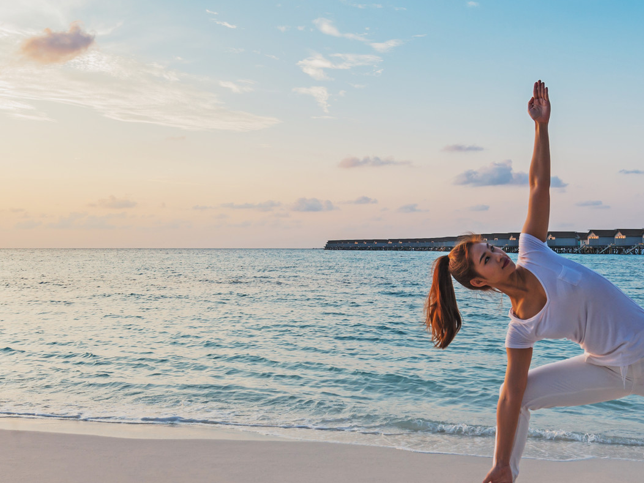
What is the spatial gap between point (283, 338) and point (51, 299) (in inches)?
638

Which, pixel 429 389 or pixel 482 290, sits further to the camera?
pixel 429 389

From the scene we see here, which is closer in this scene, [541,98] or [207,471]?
[541,98]

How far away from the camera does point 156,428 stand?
744 centimetres

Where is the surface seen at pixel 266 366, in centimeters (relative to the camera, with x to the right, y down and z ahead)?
(-106, 235, 1198)

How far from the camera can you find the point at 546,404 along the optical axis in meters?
4.19

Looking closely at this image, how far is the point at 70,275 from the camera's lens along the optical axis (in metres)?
52.1

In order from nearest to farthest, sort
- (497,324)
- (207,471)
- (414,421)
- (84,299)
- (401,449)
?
(207,471)
(401,449)
(414,421)
(497,324)
(84,299)

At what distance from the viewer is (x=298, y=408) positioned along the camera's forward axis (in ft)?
29.2

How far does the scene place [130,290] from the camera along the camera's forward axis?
33.9m

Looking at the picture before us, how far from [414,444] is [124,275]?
1868 inches

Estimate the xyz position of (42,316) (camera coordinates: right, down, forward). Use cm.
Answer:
(-931, 249, 2075)

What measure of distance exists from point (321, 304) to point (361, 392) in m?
16.5

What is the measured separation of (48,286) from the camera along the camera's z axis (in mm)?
37383

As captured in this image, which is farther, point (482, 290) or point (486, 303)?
point (486, 303)

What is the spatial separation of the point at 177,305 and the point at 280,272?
34.4m

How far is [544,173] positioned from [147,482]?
3.80 m

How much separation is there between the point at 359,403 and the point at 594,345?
18.8 ft

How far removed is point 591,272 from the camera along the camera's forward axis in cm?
384

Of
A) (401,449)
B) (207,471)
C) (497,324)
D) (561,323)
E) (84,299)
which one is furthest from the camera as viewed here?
(84,299)

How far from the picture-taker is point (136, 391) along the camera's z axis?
32.0ft

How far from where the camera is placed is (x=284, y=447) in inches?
254

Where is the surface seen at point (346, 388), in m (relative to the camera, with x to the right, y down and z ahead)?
(0.36, 2.31, 10.19)
